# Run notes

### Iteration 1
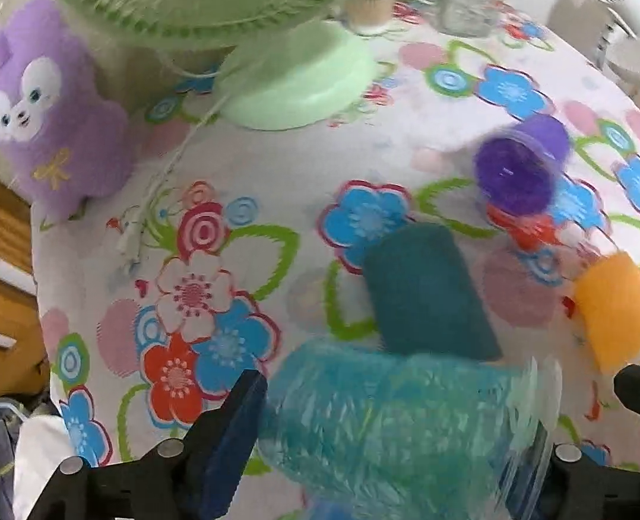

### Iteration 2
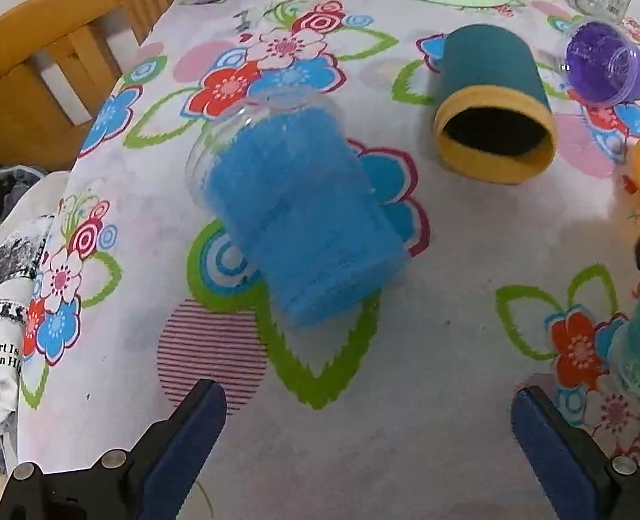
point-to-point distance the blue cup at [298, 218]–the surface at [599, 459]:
11.7cm
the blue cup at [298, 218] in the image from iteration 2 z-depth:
12.6cm
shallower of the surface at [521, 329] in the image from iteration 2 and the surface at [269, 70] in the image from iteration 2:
The surface at [521, 329] in the image from iteration 2
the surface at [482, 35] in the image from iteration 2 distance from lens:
18.4cm
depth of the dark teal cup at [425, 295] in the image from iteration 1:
19.7cm
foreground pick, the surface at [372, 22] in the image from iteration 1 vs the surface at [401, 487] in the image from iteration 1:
The surface at [401, 487] in the image from iteration 1
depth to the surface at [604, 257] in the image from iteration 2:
16.0cm
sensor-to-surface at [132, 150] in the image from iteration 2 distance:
23.9cm
